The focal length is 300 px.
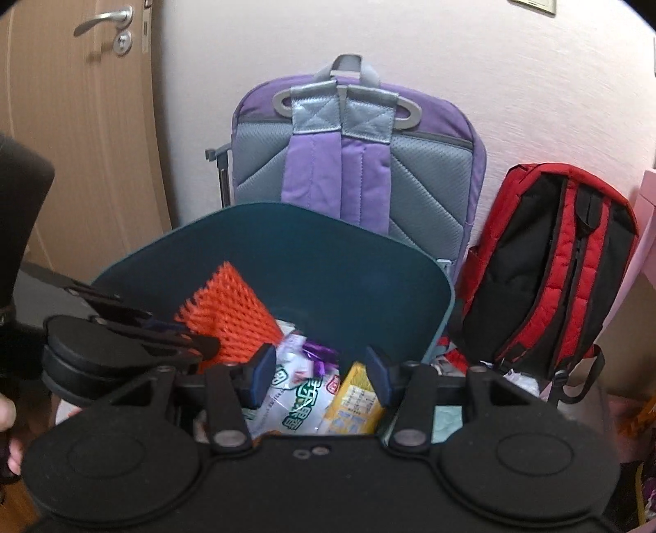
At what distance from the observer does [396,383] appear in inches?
3.75

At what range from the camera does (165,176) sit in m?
0.68

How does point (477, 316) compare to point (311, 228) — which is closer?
point (311, 228)

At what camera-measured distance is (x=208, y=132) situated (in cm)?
57.0

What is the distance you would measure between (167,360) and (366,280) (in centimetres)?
20.1

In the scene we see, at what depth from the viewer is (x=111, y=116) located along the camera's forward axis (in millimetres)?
483

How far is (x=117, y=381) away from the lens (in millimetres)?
82

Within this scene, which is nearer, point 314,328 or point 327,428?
point 327,428

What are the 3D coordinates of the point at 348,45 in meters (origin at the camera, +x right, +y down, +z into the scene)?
(0.044, -0.374, 0.388)

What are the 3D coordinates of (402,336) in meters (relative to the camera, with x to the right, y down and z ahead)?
(0.074, 0.053, 0.268)

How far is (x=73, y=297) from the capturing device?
4.70 inches

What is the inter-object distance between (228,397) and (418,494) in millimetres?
53

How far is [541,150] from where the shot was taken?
356 mm

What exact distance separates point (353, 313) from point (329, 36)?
44.0 cm

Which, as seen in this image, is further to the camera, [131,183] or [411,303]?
[131,183]

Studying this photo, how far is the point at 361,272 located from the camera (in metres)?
0.28

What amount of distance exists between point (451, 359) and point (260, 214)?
36.5cm

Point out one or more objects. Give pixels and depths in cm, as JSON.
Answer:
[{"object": "yellow carton", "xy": [355, 404], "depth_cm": 27.3}, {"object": "purple backpack", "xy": [351, 163], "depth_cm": 28.8}]
